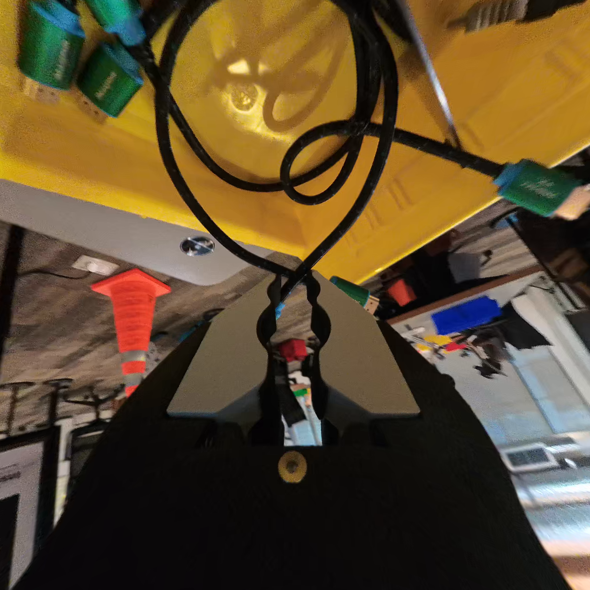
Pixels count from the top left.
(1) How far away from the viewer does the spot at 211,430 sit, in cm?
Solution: Approximately 6.2 cm.
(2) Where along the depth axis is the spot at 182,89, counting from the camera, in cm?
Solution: Approximately 14.3 cm.
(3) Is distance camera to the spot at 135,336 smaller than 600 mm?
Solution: No.
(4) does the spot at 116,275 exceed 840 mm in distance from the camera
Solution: Yes.
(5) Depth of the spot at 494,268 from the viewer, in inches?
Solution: Approximately 128.0 in.
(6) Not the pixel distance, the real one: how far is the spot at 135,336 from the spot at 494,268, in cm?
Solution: Approximately 402.1 cm.
